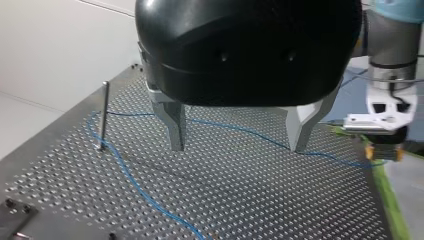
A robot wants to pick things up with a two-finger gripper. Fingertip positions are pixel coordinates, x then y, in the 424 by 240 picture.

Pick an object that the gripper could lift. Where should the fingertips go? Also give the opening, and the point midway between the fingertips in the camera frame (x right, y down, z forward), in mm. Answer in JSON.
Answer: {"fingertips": [[98, 97], [111, 94]], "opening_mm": 29, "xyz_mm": [-210, -64, 582]}

